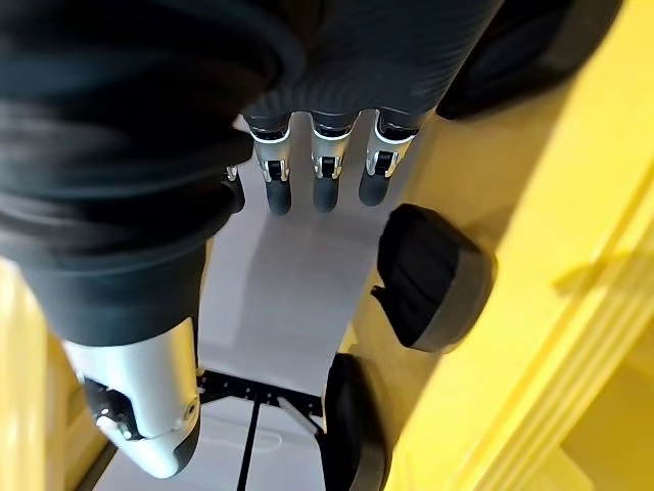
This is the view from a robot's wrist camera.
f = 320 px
- How much greater is the camera distance to the spot at column 375, row 395 than to the spot at column 348, row 78? In metres, please.
= 0.406
- Quick one: depth of the spot at column 344, row 51? In metres, please.
= 0.071
- Judge whether the spot at column 158, row 358 lies more than 0.042 metres away from the camera.
= yes
- Compute the norm of the vector from the spot at column 375, row 395 to the spot at column 589, row 228. In metres, please.
= 0.371
- Of the spot at column 207, row 70 and the spot at column 423, row 99, is the latter farther from the camera?
= yes
- Based on this photo, what's the distance between the spot at column 207, row 70 and the spot at column 158, row 358? In metres, please.
= 0.054
- Looking at this photo, what's the depth of the spot at column 589, row 228? In metres, please.
= 0.196
- If you measured straight from the spot at column 423, row 99 to the spot at column 344, row 51 with a ruler, what would you get? In metres, please.
= 0.032
